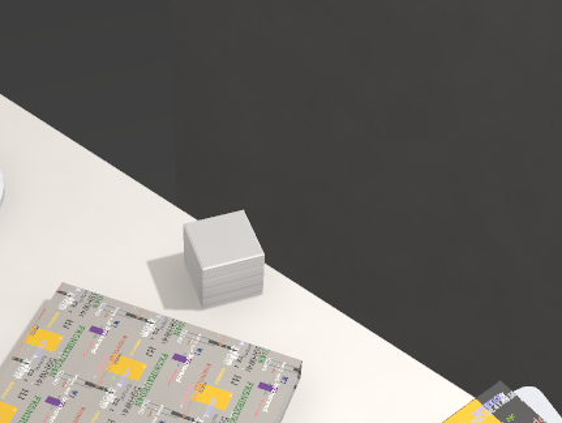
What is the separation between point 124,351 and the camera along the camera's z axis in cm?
89.1

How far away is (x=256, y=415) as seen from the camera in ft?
2.81

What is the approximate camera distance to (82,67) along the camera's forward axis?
2462mm

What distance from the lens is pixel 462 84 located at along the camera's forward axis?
111.7cm

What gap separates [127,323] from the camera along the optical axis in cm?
91.1

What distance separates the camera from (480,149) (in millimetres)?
1152

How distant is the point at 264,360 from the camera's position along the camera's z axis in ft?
2.92

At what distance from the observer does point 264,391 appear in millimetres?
872

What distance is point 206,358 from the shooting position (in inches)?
35.06
